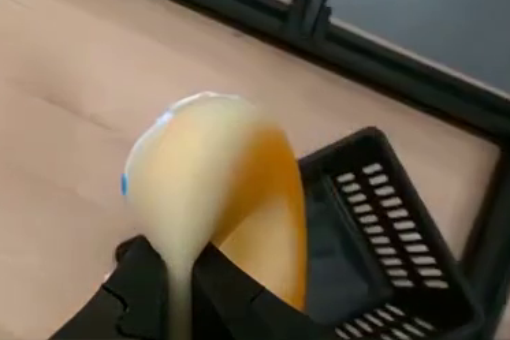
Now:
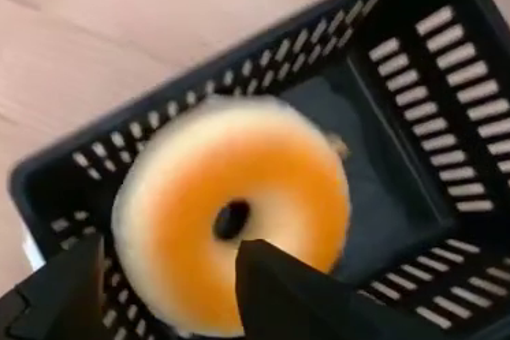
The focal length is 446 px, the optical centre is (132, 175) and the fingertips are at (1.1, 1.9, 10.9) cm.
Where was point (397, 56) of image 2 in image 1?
[352, 183]
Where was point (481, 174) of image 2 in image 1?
[404, 263]
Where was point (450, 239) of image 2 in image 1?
[387, 304]
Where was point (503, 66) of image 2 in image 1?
[409, 202]
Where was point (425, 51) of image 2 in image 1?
[368, 183]
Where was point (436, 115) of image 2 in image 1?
[376, 223]
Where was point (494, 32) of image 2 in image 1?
[402, 183]
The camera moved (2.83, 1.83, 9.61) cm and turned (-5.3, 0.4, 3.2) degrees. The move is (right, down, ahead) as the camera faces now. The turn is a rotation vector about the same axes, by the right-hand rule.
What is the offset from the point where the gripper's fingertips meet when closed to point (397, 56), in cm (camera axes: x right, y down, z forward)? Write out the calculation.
Match in image 1: (352, 183)
Lens distortion: small
Corrected for the turn = (352, 183) rotated by (5.3, -0.4, -3.2) degrees = (348, 130)
Disparity in y = 130 - 56 = 74 px
Pixels from centre = 130 - 175 = -45 px
Depth = (focal length · move down - pixels from centre · move ahead) / disparity = (446 · 1.83 - (-45) · 9.61) / 74 = (816.18 - (-432.45)) / 74 = 1248.63 / 74 = 16.9 cm
Right of the camera = (x - centre x) · depth / focal length = (397 - 132) · 16.9 / 446 = 10.0 cm
Down from the camera = (y - centre y) · depth / focal length = (56 - 175) · 16.9 / 446 = -4.5 cm
Offset = (right, down, depth) - fingertips = (10.0, -4.5, 16.9) - (1.1, 1.9, 10.9) = (8.9, -6.4, 6.0) cm
Would closing now pinch that exact spot? no
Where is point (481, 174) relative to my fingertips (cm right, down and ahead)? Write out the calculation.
Match in image 1: (404, 263)
Lens distortion: small
Corrected for the turn = (404, 263) rotated by (5.3, -0.4, -3.2) degrees = (400, 206)
Disparity in x = 400 - 481 = -81 px
Pixels from centre = 400 - 132 = 268 px
Depth = (focal length · move right - pixels from centre · move ahead) / disparity = (446 · 2.83 - 268 · 9.61) / (-81) = (1262.18 - 2575.48) / (-81) = -1313.3 / (-81) = 16.2 cm
Right of the camera = (x - centre x) · depth / focal length = (481 - 132) · 16.2 / 446 = 12.7 cm
Down from the camera = (y - centre y) · depth / focal length = (174 - 175) · 16.2 / 446 = 0.0 cm
Offset = (right, down, depth) - fingertips = (12.7, 0.0, 16.2) - (1.1, 1.9, 10.9) = (11.6, -1.9, 5.3) cm
Would closing now pinch that exact spot? no
